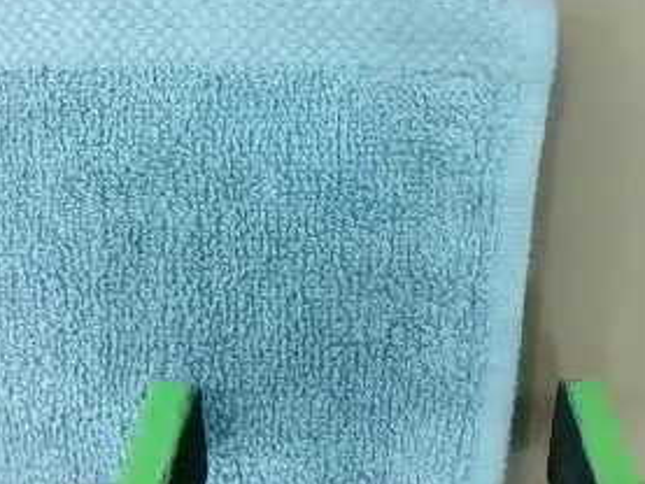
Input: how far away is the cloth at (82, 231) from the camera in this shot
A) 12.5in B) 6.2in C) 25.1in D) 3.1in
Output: B
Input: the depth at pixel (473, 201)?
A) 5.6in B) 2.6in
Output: A
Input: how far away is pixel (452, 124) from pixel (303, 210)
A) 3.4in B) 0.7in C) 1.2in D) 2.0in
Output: C
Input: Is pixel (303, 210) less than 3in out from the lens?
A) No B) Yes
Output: A
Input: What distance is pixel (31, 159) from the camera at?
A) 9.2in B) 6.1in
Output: B
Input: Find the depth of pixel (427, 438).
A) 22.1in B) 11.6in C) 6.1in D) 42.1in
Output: C
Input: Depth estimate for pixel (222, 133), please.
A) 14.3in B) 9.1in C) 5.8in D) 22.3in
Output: C
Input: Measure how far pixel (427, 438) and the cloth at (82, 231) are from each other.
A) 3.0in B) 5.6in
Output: A
